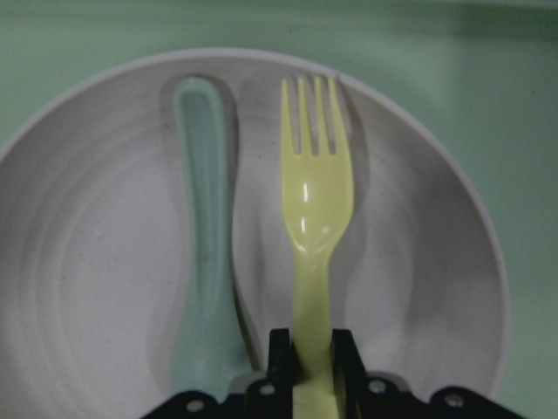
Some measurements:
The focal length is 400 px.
Let me know the depth of the plate at (87, 262). Answer in a sentence.
The camera sees the plate at (87, 262) at a depth of 162 mm.
Distance, the point at (360, 141) to the plate at (87, 262)? Answer in a sentence.
The Euclidean distance from the point at (360, 141) to the plate at (87, 262) measures 117 mm.
The point at (426, 53) from the point at (68, 77), distance? Answer in a sentence.
The direct distance between the point at (426, 53) and the point at (68, 77) works out to 134 mm.
